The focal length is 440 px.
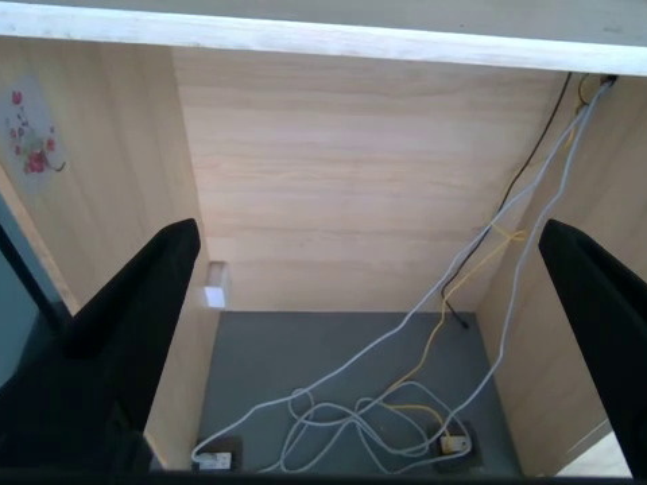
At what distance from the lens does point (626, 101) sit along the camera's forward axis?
74.8 centimetres

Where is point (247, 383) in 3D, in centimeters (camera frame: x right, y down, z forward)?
(-19.2, 36.2, 115.4)

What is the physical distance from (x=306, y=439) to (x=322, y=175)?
62.6cm

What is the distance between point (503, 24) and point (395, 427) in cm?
101.6

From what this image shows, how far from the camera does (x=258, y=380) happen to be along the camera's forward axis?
3.807 ft

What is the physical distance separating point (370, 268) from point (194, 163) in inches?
20.24

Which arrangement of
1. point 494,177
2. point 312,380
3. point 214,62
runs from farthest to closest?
point 312,380 → point 494,177 → point 214,62

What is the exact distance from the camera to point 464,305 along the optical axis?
4.206ft

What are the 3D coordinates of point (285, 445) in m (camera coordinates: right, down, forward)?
(-0.089, 0.483, 1.065)

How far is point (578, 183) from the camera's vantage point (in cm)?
86.0

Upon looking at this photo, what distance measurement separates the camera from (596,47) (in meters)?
0.253

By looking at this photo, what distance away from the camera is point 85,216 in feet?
1.555

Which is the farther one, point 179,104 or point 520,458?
point 520,458

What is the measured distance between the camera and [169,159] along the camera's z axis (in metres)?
0.777

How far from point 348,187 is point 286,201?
14.1 cm

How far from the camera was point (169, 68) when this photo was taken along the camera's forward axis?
77.0cm

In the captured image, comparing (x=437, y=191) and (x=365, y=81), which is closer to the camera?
(x=365, y=81)

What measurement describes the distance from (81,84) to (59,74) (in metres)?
0.044

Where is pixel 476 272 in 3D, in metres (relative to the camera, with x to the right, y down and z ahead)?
(0.412, 0.083, 1.186)

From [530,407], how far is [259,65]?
938 mm

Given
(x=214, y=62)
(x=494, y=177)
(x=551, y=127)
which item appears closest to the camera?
(x=214, y=62)

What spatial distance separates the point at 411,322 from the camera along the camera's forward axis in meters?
1.283

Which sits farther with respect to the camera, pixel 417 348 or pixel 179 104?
pixel 417 348
